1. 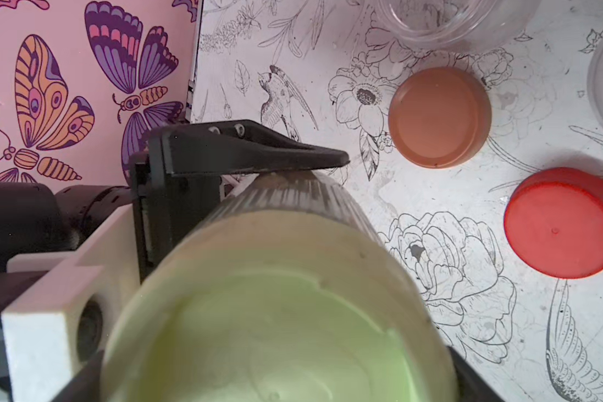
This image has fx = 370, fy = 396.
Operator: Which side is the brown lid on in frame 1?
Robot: right
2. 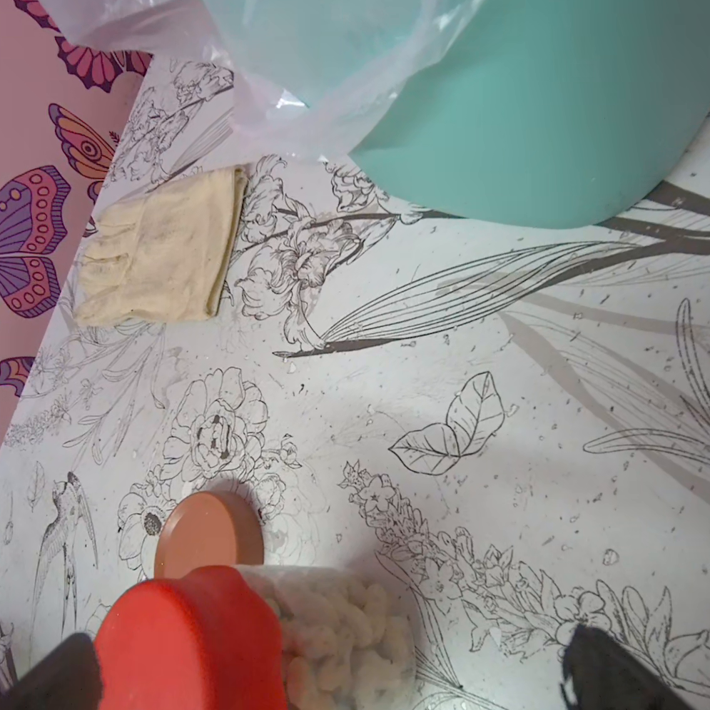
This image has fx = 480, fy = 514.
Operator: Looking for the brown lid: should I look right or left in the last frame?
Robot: left
